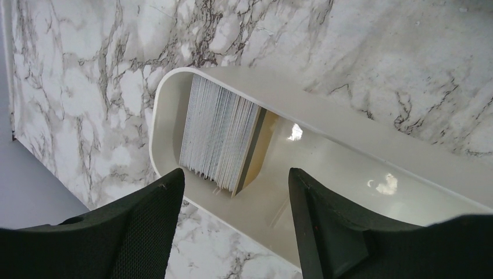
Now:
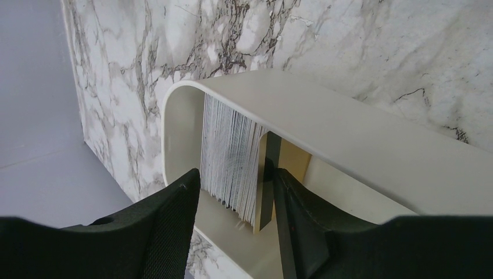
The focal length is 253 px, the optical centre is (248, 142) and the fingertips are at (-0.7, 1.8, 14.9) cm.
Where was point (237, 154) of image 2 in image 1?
[218, 128]
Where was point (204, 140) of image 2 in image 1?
[188, 120]
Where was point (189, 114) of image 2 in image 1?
[176, 99]
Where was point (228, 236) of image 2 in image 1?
[206, 200]
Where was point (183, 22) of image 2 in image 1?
[158, 22]
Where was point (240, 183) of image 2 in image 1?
[220, 156]
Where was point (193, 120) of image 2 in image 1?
[177, 105]
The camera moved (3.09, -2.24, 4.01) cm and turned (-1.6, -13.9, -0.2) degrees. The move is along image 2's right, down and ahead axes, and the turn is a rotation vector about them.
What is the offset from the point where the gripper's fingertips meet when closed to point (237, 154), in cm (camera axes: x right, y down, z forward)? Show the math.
Match in image 1: (218, 128)
Lens distortion: small
Corrected for the turn = (218, 128) rotated by (1.6, 13.9, 0.2) degrees = (280, 121)
Parallax in x = 280 - 237 = 43 px
Pixels from centre = 280 - 248 = 32 px
Depth = (focal length * move right - pixels from centre * move ahead) / parallax = (253 * 3.09 - 32 * 4.01) / 43 = (781.77 - 128.32) / 43 = 653.45 / 43 = 15.2 cm
Right of the camera = (x - centre x) * depth / focal length = (237 - 248) * 15.2 / 253 = -0.7 cm
Down from the camera = (y - centre y) * depth / focal length = (154 - 142) * 15.2 / 253 = 0.7 cm
Offset = (right, down, depth) - fingertips = (-0.7, 0.7, 15.2) - (-0.7, 1.8, 14.9) = (0.0, -1.1, 0.3) cm
Between the fingers? maybe
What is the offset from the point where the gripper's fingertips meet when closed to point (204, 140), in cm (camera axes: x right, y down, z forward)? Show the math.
Match in image 1: (188, 120)
Lens distortion: small
Corrected for the turn = (188, 120) rotated by (1.6, 13.9, 0.2) degrees = (250, 113)
Parallax in x = 250 - 204 = 46 px
Pixels from centre = 250 - 248 = 2 px
Depth = (focal length * move right - pixels from centre * move ahead) / parallax = (253 * 3.09 - 2 * 4.01) / 46 = (781.77 - 8.02) / 46 = 773.75 / 46 = 16.8 cm
Right of the camera = (x - centre x) * depth / focal length = (204 - 248) * 16.8 / 253 = -2.9 cm
Down from the camera = (y - centre y) * depth / focal length = (140 - 142) * 16.8 / 253 = -0.1 cm
Offset = (right, down, depth) - fingertips = (-2.9, -0.1, 16.8) - (-0.7, 1.8, 14.9) = (-2.2, -1.9, 1.9) cm
Between the fingers? no
